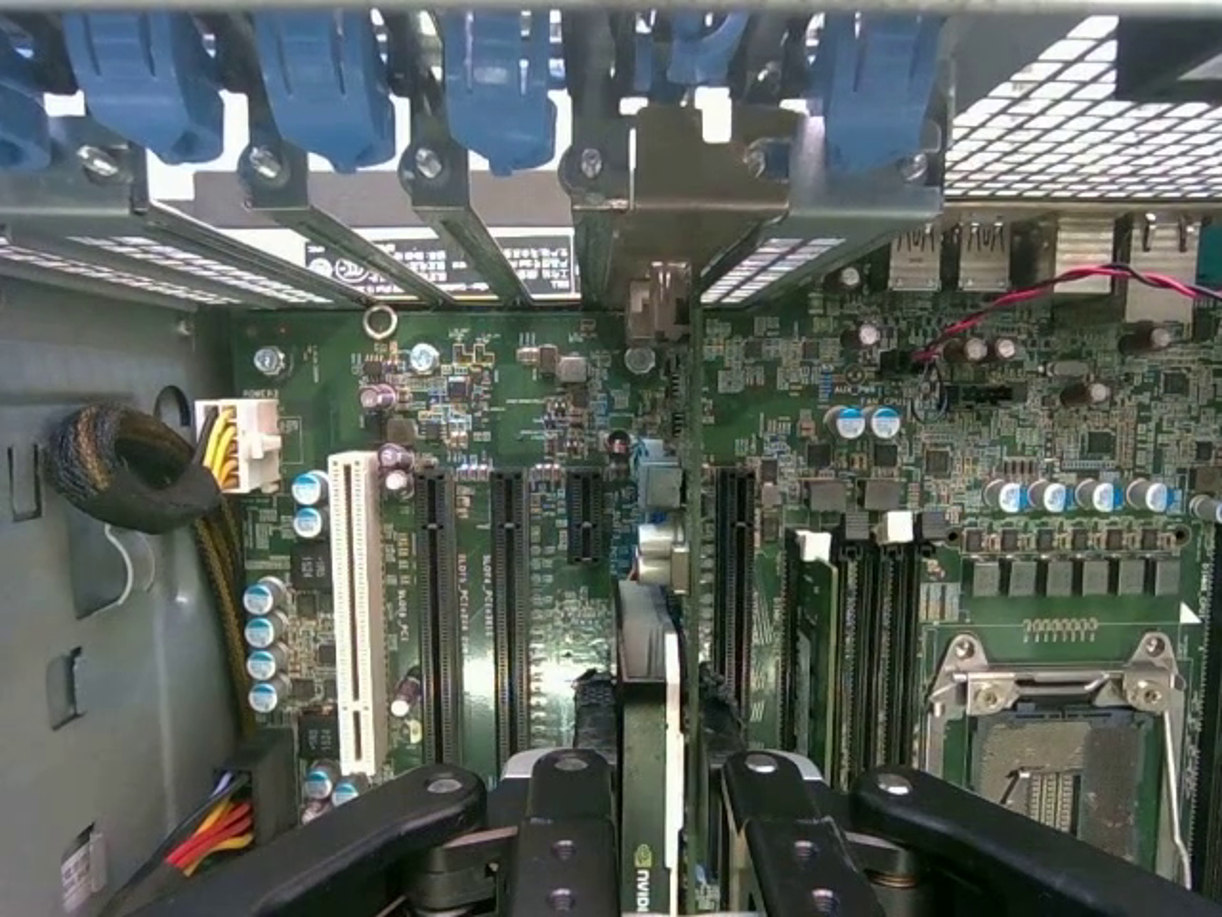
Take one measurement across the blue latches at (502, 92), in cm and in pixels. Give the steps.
Physical span ≈ 1.1 cm
Opposite edges: (445, 95), (546, 90)
Span in pixels = sqrt((546 - 445)^2 + (95 - 90)^2) = 101 px
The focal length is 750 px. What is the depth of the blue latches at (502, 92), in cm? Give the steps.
Depth = focal length * physical span / span in pixels = 750 * 1.1 / 101 = 8.2 cm
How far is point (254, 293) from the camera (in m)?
0.17
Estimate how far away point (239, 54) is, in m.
0.09
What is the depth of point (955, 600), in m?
0.21
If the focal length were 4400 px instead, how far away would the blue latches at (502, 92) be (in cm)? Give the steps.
Depth = focal length * physical span / span in pixels = 4400 * 1.1 / 101 = 47.9 cm
